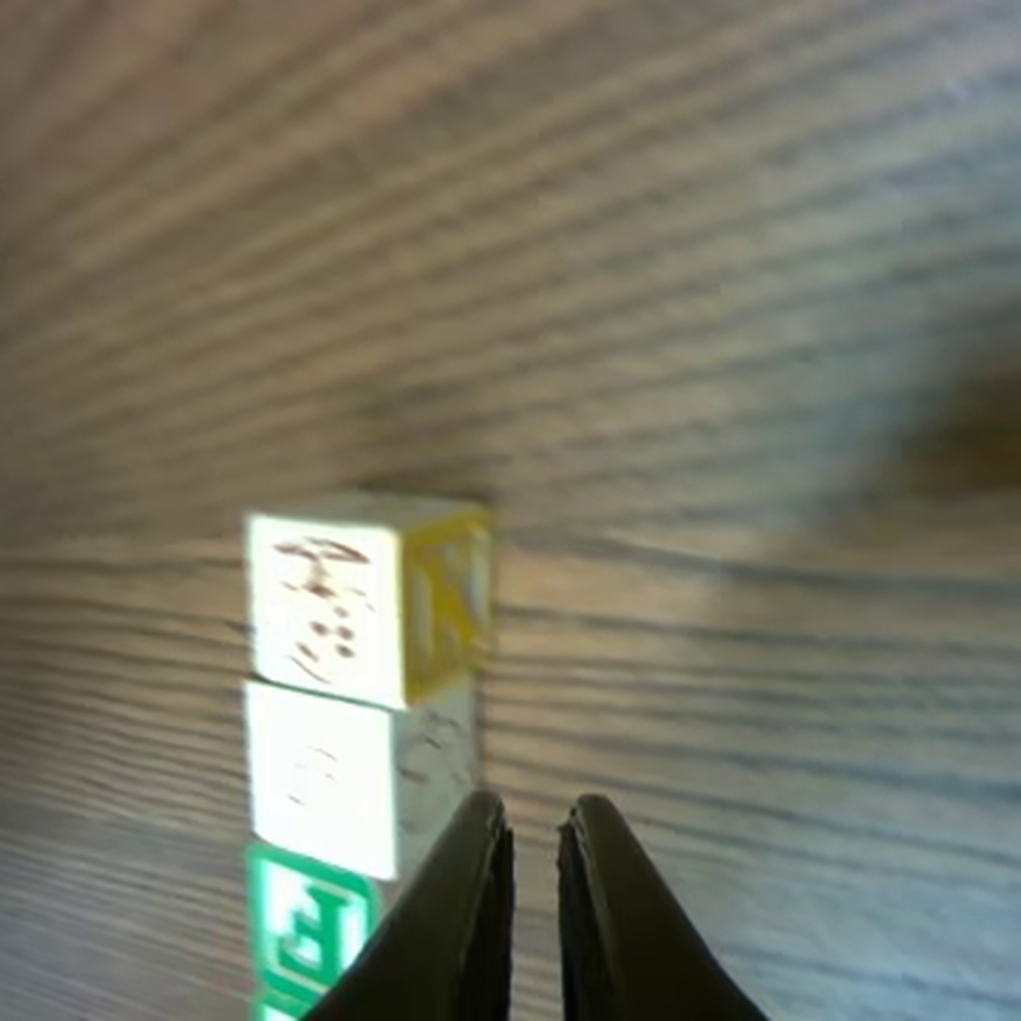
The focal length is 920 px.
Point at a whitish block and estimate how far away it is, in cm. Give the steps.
Position in the image: (358, 767)
Edges: (249, 778), (470, 782)
Span in pixels = √((470 − 249)² + (782 − 778)²) = 221 px
Actual span ≈ 4.0 cm
Depth = focal length × actual span ÷ span in pixels = 920 × 4.0 ÷ 221 = 16.7 cm
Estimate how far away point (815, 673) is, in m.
0.145
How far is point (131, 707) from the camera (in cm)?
22.4
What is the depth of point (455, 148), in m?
0.161
